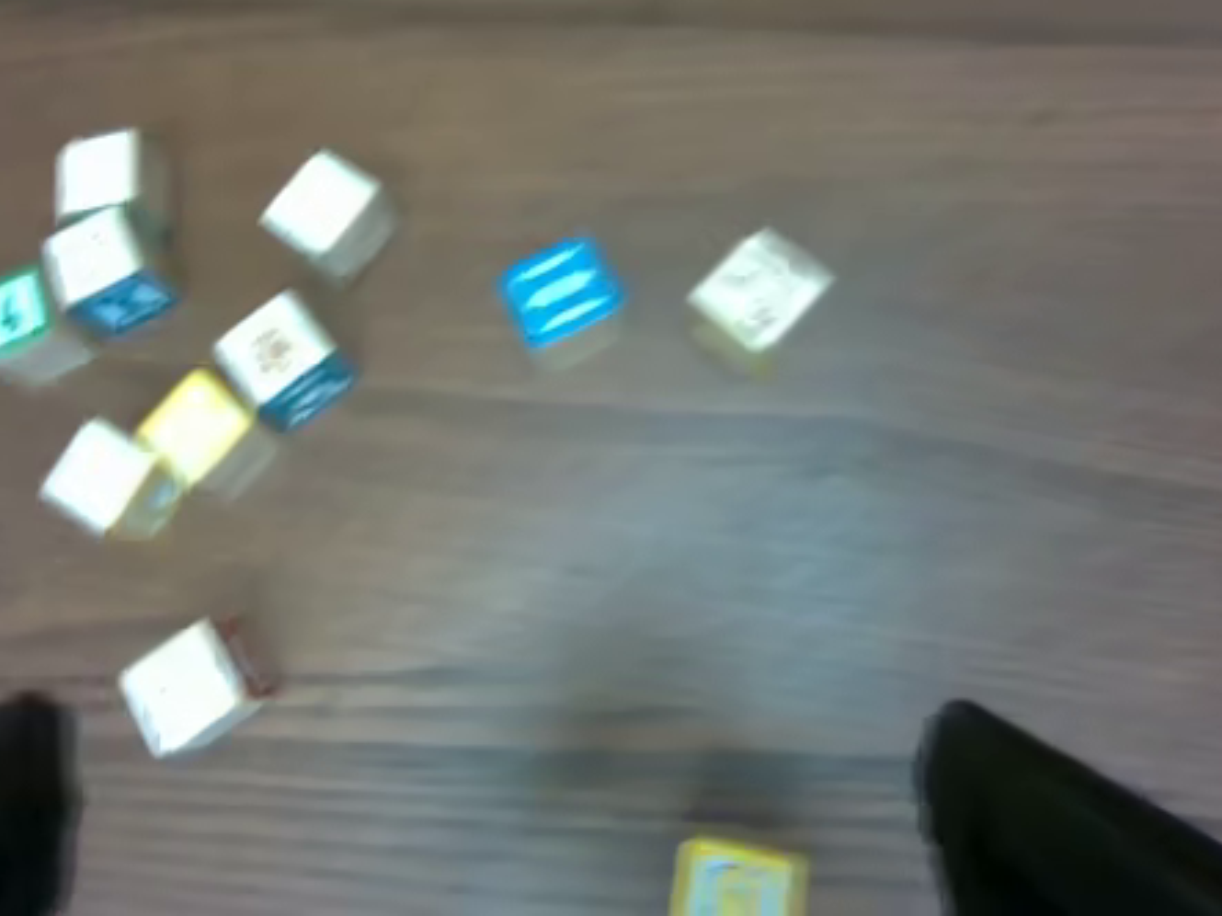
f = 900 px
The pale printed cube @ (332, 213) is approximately 3.9 cm in width.
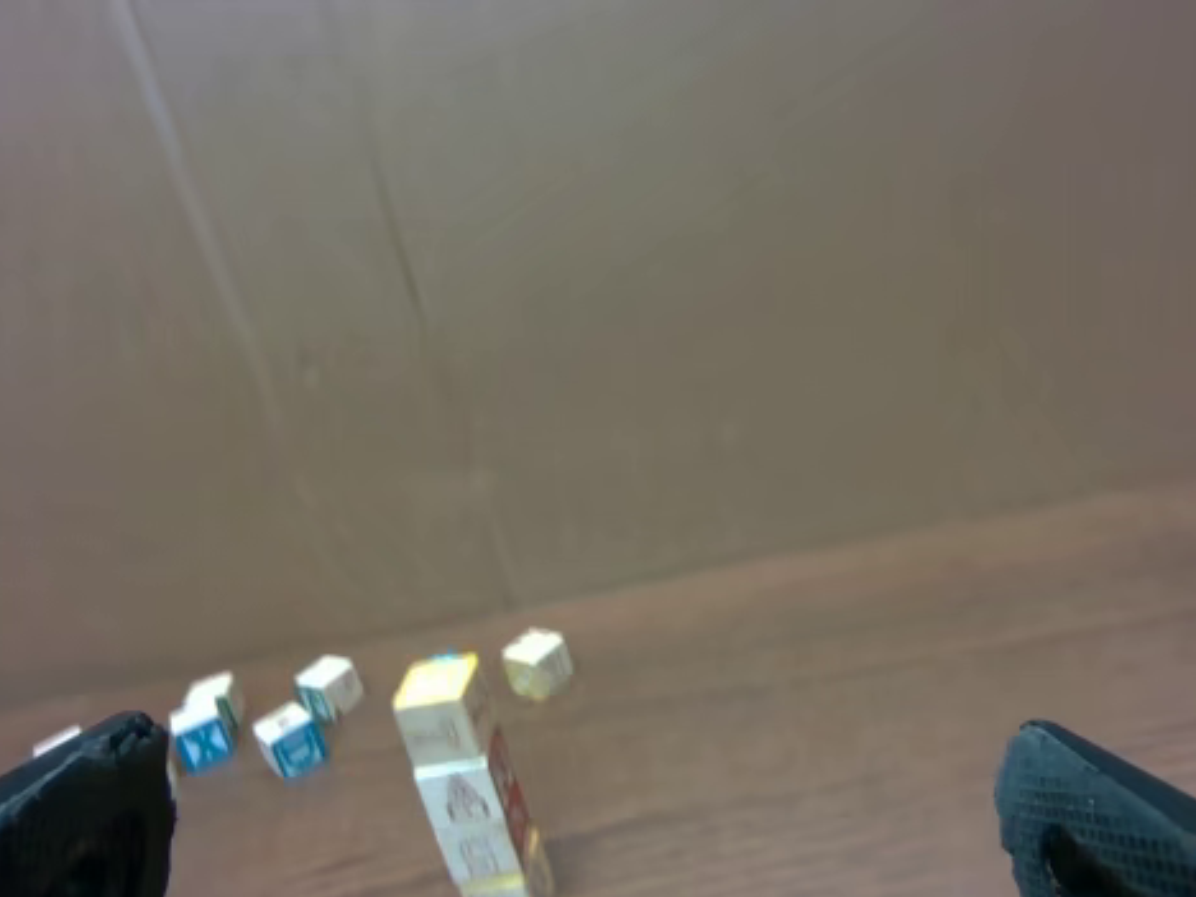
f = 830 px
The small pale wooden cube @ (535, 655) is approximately 4.0 cm in width.
